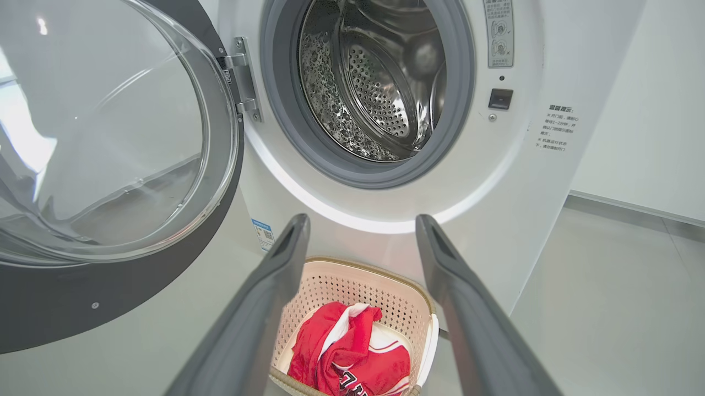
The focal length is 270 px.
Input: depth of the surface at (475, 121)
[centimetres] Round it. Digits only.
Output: 30
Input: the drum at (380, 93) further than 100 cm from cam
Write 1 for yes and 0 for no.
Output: 0
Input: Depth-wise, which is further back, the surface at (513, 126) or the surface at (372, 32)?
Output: surface at (372, 32)
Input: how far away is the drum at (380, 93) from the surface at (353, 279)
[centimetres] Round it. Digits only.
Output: 46
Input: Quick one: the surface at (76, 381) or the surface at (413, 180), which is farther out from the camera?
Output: surface at (76, 381)
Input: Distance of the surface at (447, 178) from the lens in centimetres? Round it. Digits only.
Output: 35
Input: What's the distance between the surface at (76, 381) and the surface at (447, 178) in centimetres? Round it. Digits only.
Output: 72
